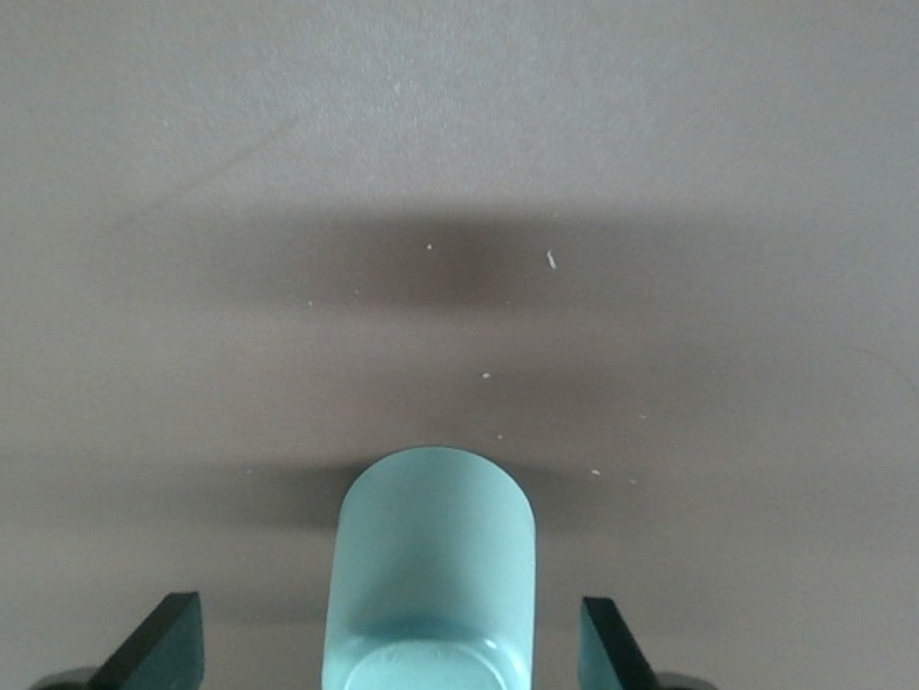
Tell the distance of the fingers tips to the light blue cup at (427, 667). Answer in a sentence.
Measured from the fingertips, the light blue cup at (427, 667) is 0.015 metres away.
